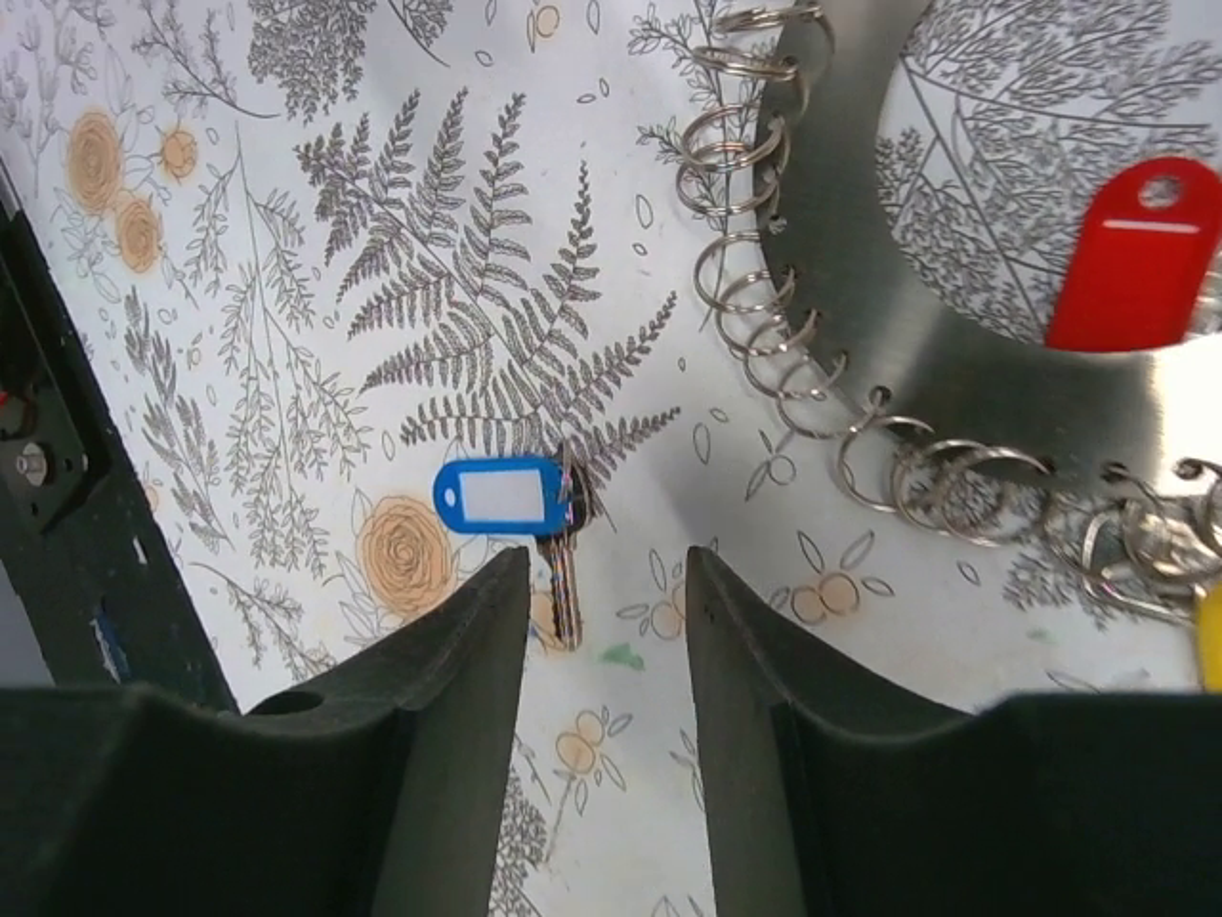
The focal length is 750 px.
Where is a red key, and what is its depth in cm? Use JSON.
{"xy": [1137, 258], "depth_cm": 13.6}
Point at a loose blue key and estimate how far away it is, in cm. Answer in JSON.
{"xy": [506, 497], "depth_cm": 21.3}
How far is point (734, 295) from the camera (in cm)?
17.9
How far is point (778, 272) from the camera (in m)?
0.17
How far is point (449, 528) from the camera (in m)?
0.23
